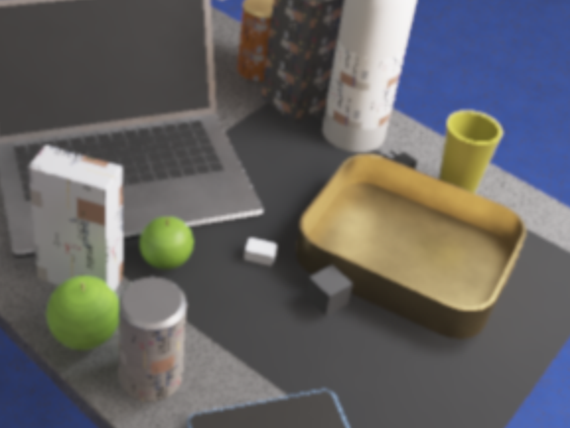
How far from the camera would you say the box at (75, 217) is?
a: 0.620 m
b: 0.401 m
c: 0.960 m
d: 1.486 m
c
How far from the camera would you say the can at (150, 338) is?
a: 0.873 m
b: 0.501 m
a
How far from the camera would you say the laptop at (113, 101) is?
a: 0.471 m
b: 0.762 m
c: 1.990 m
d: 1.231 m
d
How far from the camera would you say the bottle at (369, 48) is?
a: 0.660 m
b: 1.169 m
b
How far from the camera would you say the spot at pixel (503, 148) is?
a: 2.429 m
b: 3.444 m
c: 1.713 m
a
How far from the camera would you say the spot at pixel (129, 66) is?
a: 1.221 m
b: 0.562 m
a
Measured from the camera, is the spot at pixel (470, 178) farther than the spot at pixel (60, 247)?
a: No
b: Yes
b
